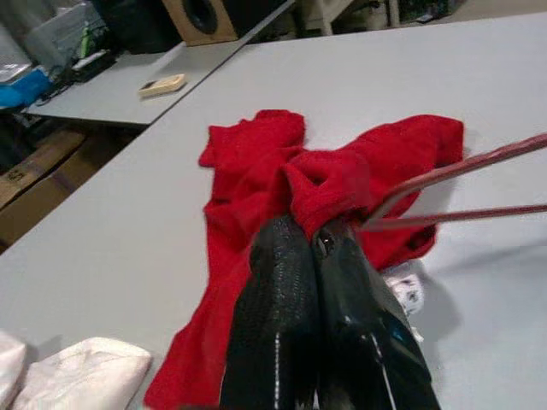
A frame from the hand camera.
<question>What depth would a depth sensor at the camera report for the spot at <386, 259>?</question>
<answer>About 0.256 metres from the camera.</answer>
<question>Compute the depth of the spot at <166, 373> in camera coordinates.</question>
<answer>I'd say 0.270 metres.</answer>
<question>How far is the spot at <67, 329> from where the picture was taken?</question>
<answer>Estimated at 0.383 metres.</answer>
